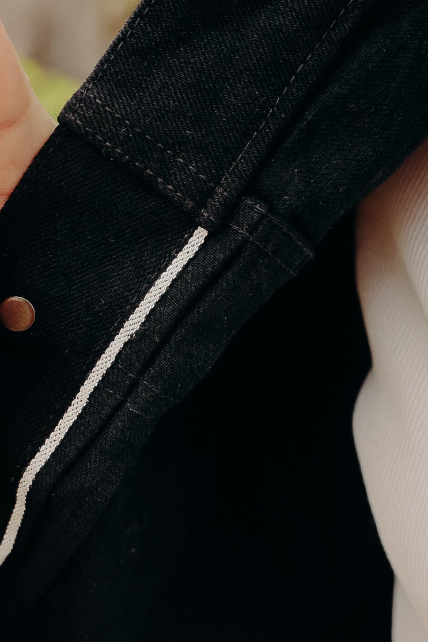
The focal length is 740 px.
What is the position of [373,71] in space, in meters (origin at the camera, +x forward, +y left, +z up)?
(0.62, -0.13, 0.21)

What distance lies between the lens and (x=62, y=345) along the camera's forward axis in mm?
659

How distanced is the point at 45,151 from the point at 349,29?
273 mm

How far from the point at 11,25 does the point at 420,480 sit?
6352 millimetres

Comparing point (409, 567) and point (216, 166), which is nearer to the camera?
point (216, 166)

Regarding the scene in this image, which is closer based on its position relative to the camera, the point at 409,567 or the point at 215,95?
the point at 215,95

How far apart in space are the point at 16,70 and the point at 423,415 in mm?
476

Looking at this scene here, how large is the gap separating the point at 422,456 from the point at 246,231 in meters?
0.27

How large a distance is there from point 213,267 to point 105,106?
0.53 feet

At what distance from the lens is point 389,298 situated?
0.77m

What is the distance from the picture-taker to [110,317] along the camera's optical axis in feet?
2.12

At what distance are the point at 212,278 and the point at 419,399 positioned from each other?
24 cm

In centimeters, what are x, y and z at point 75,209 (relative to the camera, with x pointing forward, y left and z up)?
(64, 12, 10)

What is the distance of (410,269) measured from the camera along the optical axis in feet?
2.36

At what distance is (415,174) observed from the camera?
29.0 inches

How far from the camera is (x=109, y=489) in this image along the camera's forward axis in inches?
26.9

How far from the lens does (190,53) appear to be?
610mm

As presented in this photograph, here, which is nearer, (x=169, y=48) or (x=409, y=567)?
(x=169, y=48)

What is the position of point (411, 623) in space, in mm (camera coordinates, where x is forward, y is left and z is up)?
(855, -217, -333)

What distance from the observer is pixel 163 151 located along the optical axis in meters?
0.61

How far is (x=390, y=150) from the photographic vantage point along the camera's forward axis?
2.12ft
